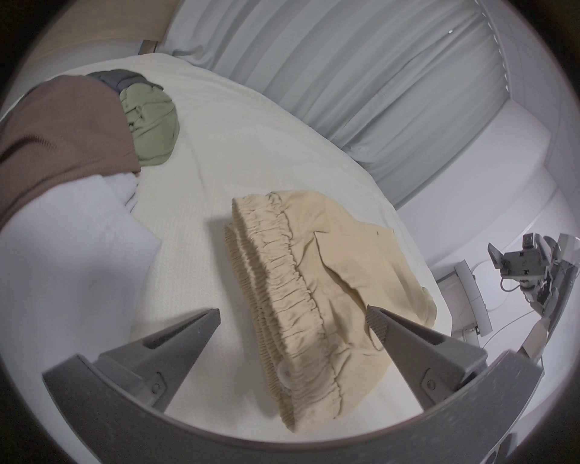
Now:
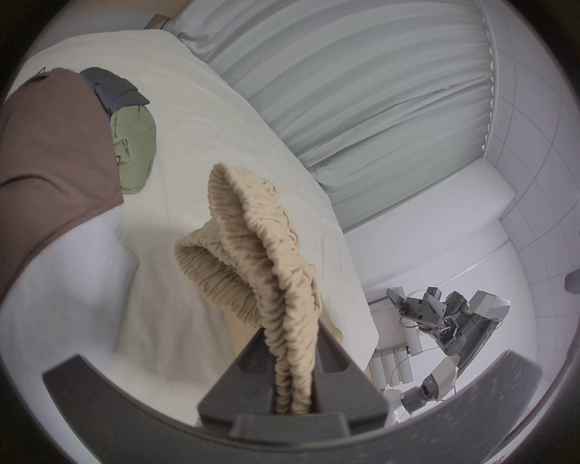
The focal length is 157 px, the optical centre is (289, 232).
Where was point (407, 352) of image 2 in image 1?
[476, 332]
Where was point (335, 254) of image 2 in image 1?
[397, 229]
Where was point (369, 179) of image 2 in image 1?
[408, 146]
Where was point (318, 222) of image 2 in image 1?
[371, 196]
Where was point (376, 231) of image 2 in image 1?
[427, 202]
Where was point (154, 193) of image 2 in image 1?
[182, 163]
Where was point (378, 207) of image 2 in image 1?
[424, 176]
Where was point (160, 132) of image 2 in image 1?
[181, 114]
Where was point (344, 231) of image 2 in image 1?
[396, 207]
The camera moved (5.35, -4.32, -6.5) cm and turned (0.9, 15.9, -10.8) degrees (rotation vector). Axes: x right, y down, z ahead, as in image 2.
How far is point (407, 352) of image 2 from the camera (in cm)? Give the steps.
Match in image 1: (476, 332)
Lens distortion: too large to triangulate
Estimated depth: about 151.6 cm
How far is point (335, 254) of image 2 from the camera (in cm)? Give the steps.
Match in image 1: (397, 229)
Lens distortion: too large to triangulate
Estimated depth: about 79.5 cm
